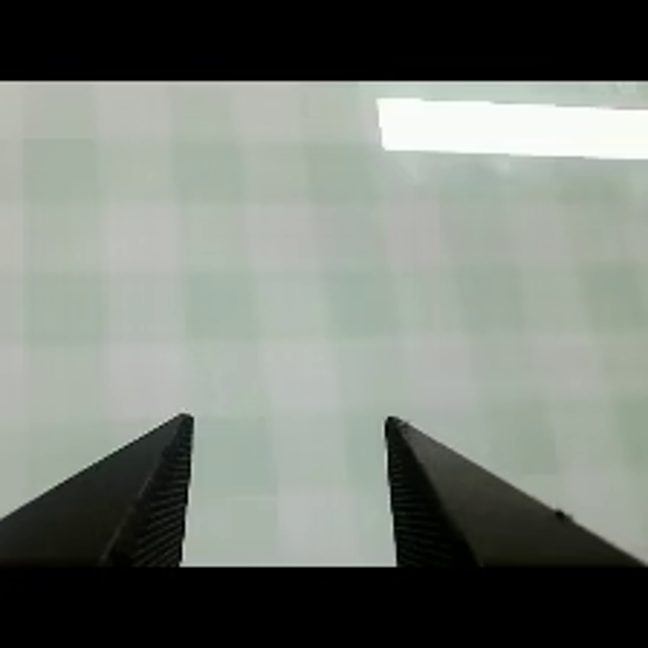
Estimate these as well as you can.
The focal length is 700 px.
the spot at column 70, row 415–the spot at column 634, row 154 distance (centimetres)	36.7
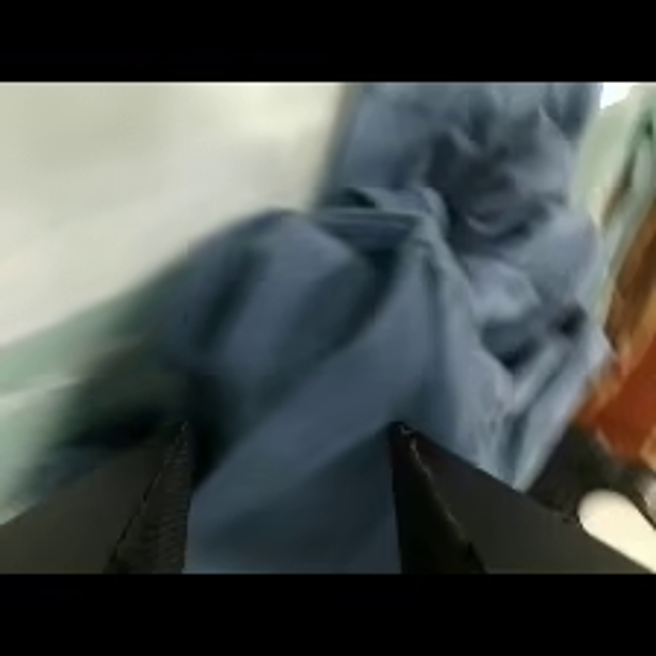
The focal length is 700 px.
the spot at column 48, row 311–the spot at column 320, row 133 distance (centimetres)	11.4
